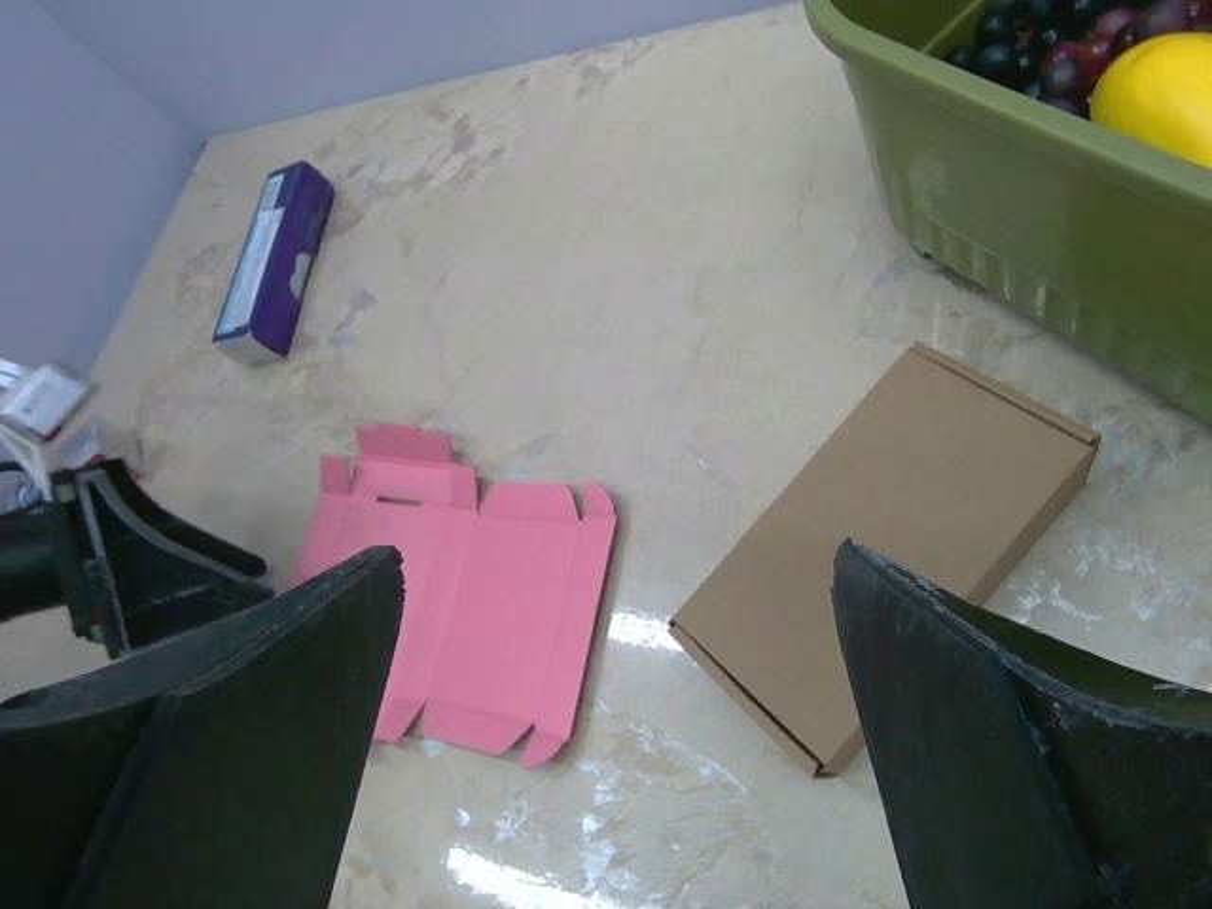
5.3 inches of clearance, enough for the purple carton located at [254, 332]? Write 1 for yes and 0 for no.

1

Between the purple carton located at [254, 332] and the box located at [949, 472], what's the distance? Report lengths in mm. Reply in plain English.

Straight-line distance, the purple carton located at [254, 332] to the box located at [949, 472]: 534 millimetres.

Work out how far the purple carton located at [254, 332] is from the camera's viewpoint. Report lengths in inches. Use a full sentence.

The camera is separated from the purple carton located at [254, 332] by 23.7 inches.

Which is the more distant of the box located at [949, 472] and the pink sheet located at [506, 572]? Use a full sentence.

Comparing the box located at [949, 472] with the pink sheet located at [506, 572], the object at greater depth is the pink sheet.

